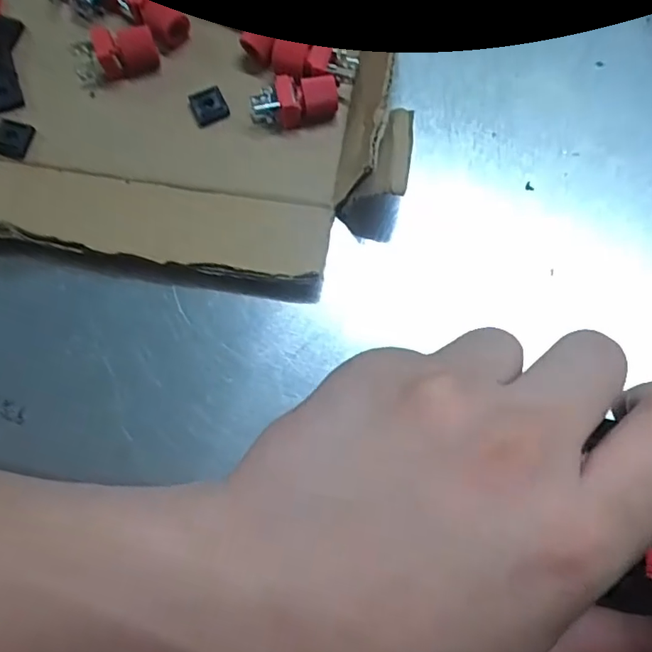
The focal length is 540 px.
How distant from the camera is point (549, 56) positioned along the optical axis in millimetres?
230

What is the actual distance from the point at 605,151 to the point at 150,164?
184 millimetres

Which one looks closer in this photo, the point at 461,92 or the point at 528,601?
the point at 528,601

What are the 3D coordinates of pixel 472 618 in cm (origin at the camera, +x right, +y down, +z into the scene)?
(3.1, 6.2, 11.5)

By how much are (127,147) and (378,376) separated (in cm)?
15.3

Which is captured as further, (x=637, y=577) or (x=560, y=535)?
(x=637, y=577)

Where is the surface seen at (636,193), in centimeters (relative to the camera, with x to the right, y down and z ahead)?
(12.4, -5.3, 21.6)

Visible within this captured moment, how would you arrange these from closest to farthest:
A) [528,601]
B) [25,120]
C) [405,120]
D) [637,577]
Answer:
1. [528,601]
2. [637,577]
3. [405,120]
4. [25,120]

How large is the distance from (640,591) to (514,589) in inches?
2.47

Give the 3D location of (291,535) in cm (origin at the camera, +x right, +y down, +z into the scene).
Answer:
(-0.8, 4.7, 12.1)

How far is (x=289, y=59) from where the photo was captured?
211 millimetres

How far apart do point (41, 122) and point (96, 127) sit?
0.02 metres

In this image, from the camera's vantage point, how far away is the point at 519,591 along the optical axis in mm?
115

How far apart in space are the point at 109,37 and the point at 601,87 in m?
0.20

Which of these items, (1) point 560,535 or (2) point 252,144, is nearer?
(1) point 560,535

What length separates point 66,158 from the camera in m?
0.22

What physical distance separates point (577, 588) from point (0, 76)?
0.885ft

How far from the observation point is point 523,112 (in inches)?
8.78

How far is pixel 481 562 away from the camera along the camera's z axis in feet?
0.38

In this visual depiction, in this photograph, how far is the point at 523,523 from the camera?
4.63 inches

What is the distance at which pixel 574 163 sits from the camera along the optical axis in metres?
0.22

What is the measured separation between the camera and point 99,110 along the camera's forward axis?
22.3cm

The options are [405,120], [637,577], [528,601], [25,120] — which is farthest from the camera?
[25,120]
